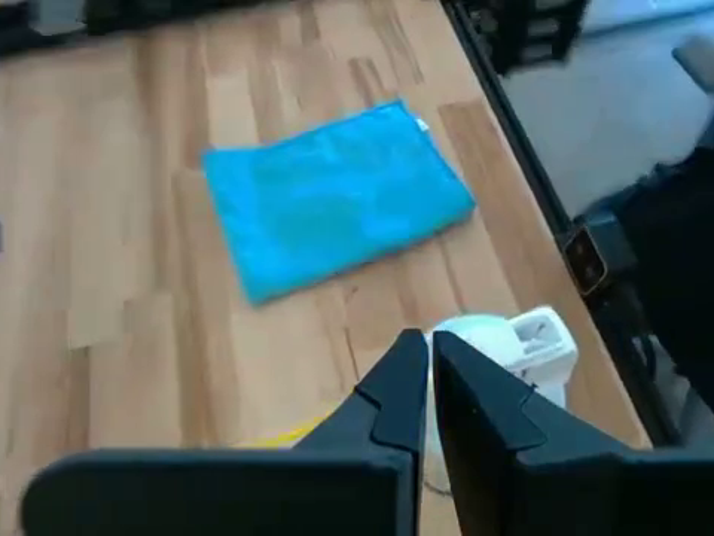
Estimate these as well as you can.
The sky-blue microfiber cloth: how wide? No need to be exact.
20 centimetres
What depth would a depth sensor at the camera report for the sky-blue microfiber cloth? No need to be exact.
42 centimetres
